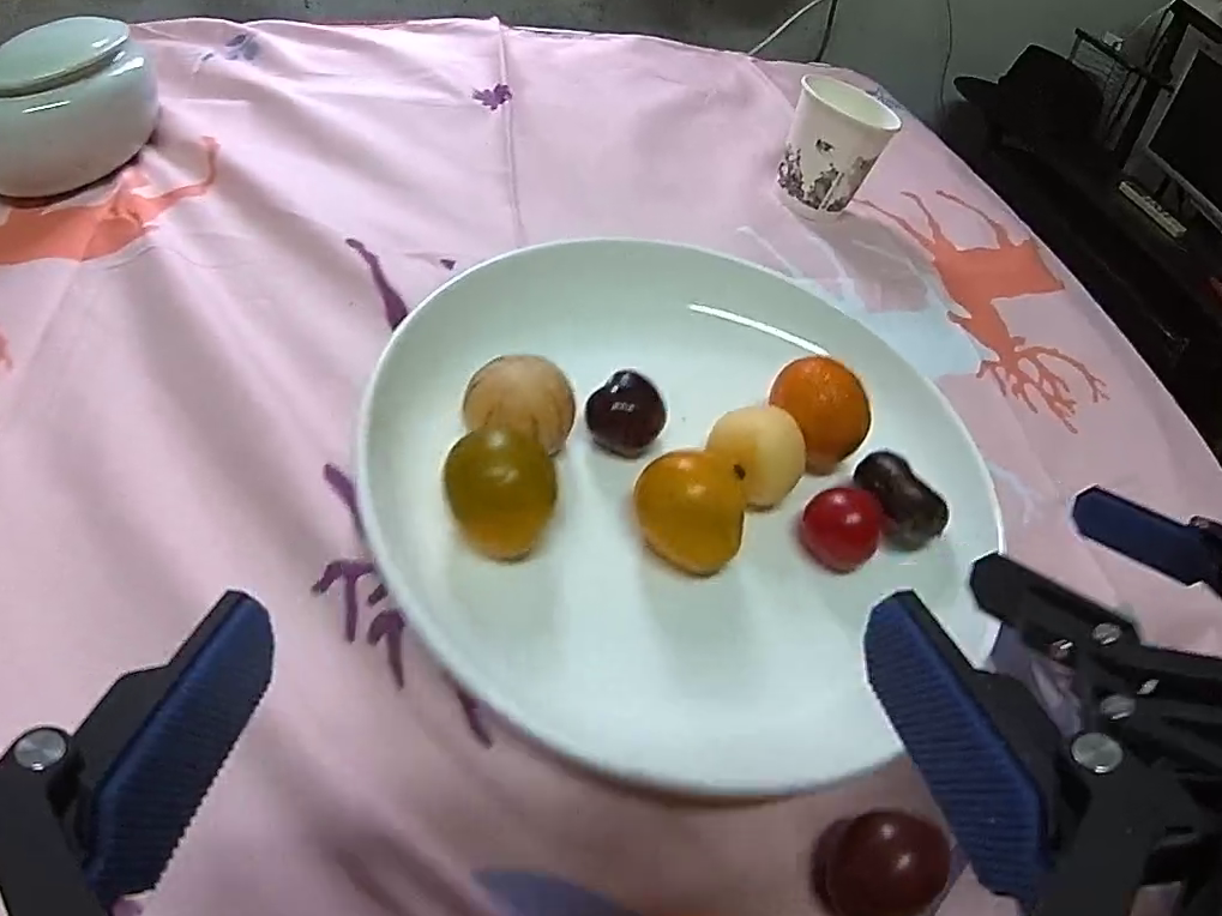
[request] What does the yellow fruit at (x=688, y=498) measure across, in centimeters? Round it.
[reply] 4 cm
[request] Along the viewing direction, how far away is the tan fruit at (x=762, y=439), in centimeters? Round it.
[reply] I'd estimate 27 cm.
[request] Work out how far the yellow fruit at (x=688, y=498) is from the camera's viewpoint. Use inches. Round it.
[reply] Looks like 10 in.
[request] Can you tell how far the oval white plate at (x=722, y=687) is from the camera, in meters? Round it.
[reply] I'd estimate 0.23 m.
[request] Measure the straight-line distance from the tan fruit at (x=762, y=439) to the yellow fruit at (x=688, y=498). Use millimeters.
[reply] Best guess: 44 mm.
